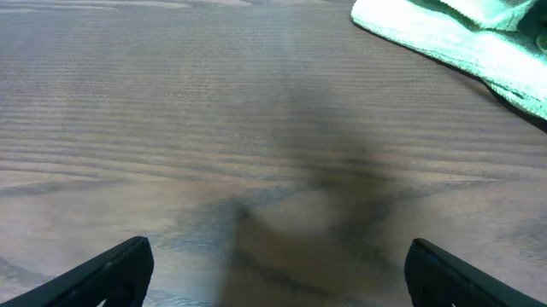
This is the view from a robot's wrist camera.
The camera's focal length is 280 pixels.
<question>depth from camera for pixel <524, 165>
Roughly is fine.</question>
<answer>18 cm.</answer>
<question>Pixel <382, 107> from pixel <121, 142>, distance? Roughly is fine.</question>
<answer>I get 20 cm.</answer>
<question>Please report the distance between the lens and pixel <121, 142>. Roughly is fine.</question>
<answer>About 21 cm.</answer>
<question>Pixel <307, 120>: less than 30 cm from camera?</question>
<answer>yes</answer>
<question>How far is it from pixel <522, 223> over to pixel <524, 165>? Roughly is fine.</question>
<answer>It comes to 4 cm.</answer>
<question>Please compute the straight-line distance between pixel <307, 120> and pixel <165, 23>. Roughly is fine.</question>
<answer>About 17 cm, straight-line.</answer>
